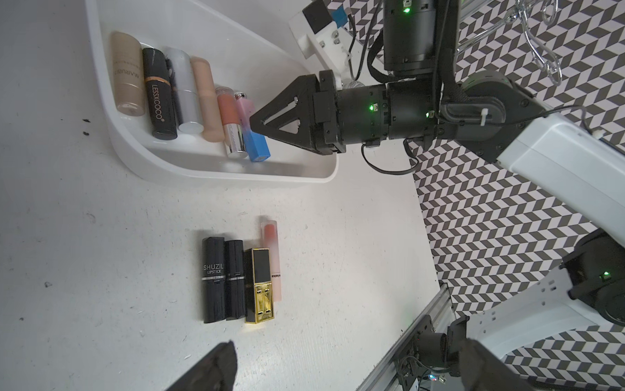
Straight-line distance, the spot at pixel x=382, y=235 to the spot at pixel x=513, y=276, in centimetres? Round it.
roughly 44 centimetres
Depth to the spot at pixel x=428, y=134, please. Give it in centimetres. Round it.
roughly 25 centimetres
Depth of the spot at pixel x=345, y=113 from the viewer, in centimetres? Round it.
roughly 26 centimetres
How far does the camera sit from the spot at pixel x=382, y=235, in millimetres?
roughly 526 millimetres
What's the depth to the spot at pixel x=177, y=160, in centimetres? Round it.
roughly 27 centimetres
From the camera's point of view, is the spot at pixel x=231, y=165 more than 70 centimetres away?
no
